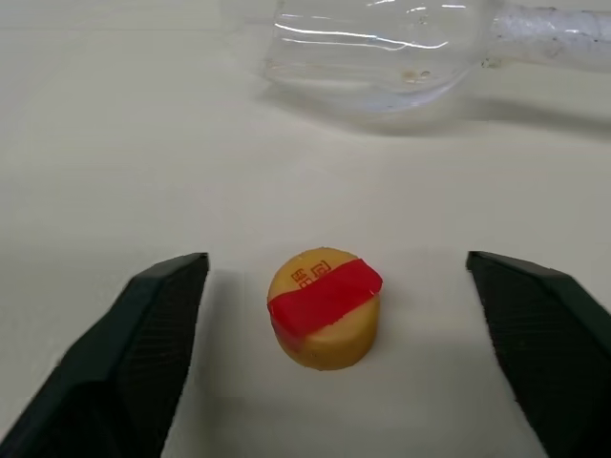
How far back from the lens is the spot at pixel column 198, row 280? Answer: 86 mm or so.
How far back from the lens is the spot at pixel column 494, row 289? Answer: 87 mm or so.
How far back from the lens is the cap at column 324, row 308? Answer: 88 mm or so.
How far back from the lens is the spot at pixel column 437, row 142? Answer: 150 mm or so.
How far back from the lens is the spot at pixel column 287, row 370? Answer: 97 mm or so.
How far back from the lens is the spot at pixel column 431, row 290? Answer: 106 mm or so.
